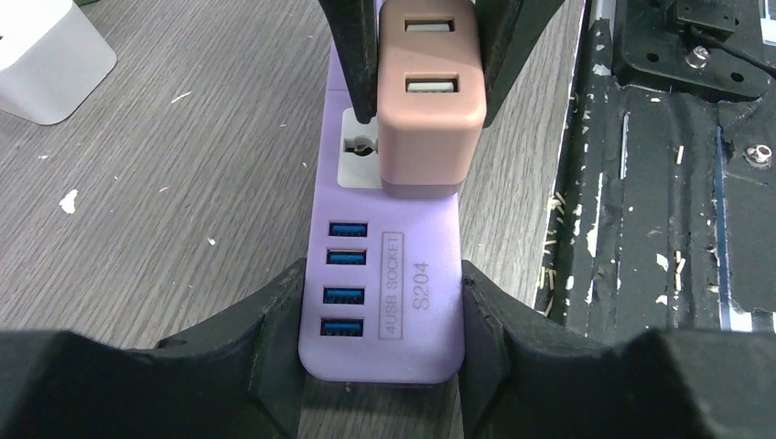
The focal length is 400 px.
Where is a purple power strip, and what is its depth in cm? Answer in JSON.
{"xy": [392, 343], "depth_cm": 11.3}
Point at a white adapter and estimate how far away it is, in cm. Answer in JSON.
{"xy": [58, 57], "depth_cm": 16.3}
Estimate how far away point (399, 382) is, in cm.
11.0
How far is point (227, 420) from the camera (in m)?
0.069
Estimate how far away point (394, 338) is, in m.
0.114
